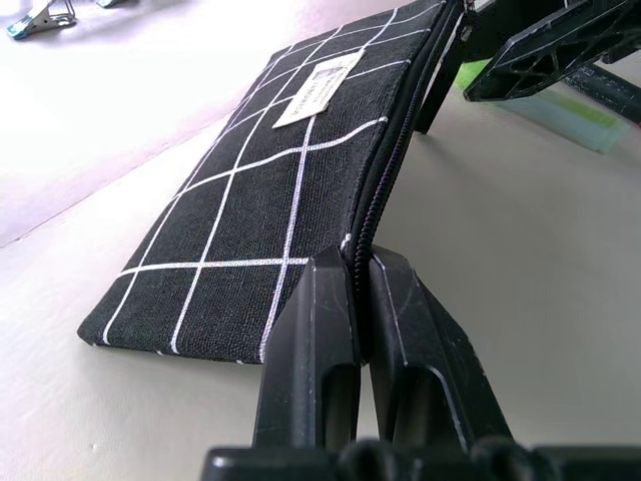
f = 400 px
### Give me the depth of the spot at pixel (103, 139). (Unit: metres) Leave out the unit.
0.240

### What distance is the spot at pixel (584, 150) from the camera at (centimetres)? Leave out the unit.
24.8

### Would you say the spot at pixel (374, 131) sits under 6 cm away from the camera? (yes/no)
No

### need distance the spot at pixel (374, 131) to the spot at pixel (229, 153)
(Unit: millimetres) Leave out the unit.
83

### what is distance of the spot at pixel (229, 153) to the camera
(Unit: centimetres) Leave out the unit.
18.1

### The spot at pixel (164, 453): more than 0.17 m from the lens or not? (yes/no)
No

